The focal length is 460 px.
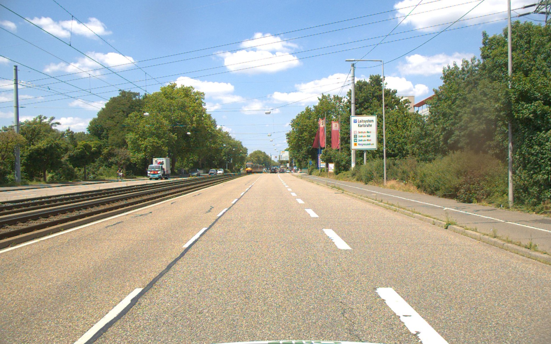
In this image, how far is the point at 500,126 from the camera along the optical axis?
628 inches

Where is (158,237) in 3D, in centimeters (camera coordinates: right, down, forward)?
(-258, 139, 985)

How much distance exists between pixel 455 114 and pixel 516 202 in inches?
769

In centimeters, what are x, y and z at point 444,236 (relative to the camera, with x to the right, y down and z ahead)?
(371, 145, 1050)

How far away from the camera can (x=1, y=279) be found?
6174 mm

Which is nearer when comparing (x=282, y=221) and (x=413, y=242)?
(x=413, y=242)

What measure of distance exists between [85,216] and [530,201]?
14073 millimetres

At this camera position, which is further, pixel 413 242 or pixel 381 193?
pixel 381 193

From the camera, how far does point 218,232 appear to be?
10594 millimetres

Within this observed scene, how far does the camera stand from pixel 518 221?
38.4 feet

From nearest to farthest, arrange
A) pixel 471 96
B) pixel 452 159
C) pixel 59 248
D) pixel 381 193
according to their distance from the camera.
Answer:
pixel 59 248
pixel 452 159
pixel 381 193
pixel 471 96

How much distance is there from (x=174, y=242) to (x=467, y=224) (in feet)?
23.6

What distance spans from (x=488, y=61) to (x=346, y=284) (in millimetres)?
28922

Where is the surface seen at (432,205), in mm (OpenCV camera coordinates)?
(5468, 1241, 16616)

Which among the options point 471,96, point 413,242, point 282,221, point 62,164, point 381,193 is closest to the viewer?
point 413,242

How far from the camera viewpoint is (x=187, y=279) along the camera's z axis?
6.25m

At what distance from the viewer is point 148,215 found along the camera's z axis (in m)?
14.3

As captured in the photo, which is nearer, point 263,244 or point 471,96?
point 263,244

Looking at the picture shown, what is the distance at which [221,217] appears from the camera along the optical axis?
45.8ft

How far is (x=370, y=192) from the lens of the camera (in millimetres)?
25003

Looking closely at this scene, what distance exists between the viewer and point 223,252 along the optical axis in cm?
812

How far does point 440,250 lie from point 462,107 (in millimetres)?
27365

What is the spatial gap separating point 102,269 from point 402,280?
4.34 metres
